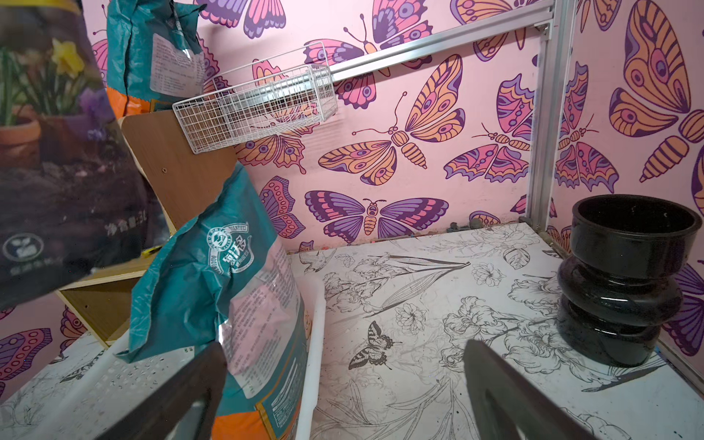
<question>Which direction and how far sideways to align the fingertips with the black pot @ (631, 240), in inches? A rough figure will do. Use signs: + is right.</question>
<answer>11</answer>
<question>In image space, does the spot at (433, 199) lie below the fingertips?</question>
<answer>no</answer>
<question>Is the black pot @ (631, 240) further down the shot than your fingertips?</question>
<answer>no</answer>
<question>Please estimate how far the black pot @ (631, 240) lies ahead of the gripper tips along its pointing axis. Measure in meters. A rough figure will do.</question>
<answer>0.15</answer>
